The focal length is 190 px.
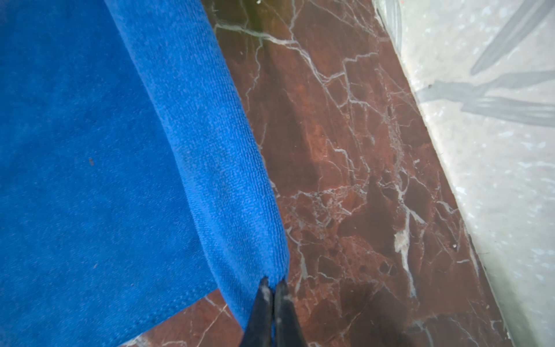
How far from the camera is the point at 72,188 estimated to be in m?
0.123

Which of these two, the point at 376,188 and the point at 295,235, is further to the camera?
the point at 376,188

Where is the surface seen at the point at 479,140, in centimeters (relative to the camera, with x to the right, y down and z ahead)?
(25.1, -3.8, 23.4)

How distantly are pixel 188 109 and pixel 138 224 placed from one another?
0.081 m

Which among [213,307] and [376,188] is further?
[376,188]

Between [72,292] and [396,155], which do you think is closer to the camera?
[72,292]

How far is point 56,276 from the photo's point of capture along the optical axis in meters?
0.117

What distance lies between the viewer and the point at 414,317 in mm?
202

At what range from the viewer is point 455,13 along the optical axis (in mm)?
219

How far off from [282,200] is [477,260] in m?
0.261

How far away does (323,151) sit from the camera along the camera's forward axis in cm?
19.7

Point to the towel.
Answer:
(90, 150)

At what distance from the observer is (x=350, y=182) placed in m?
0.202

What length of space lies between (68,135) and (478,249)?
0.449 m

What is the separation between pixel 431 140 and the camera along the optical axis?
0.245 meters

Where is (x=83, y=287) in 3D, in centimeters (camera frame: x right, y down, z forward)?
(-11.5, 6.5, 12.0)

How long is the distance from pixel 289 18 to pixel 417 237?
0.864 ft

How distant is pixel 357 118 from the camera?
21.6cm
